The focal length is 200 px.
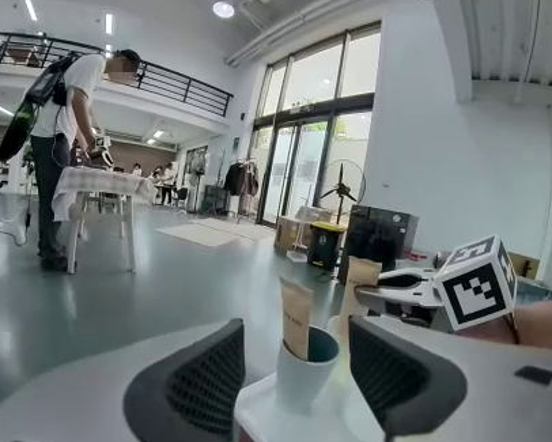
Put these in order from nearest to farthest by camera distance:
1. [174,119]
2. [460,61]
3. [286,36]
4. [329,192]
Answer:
[460,61], [329,192], [286,36], [174,119]

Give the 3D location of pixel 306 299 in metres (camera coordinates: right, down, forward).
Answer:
(0.028, 0.075, 0.186)

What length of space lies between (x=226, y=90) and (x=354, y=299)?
266.20 inches

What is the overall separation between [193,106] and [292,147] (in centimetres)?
304.9

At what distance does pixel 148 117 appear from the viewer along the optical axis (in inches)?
201.17

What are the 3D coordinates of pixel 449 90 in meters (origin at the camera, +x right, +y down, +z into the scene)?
(2.066, -1.615, 1.733)

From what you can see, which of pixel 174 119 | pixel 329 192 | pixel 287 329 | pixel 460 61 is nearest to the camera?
pixel 287 329

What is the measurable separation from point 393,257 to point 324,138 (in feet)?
8.628

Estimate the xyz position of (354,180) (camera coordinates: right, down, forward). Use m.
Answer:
(1.149, -0.610, 2.860)

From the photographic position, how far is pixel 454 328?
153 mm

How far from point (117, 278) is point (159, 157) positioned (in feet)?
24.055

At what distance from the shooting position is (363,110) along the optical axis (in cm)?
294.1

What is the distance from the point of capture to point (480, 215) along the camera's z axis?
156.8cm

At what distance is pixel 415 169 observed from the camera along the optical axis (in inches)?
83.44

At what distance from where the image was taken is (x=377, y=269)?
0.256 meters

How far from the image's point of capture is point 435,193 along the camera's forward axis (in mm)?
1944

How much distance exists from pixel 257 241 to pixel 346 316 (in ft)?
9.651

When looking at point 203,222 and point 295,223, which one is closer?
point 295,223

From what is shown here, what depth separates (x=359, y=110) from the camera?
299.3cm

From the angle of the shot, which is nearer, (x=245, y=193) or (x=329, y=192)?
(x=329, y=192)

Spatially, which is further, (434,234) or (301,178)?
(301,178)

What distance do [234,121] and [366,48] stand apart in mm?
3754

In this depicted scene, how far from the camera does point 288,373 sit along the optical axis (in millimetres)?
217
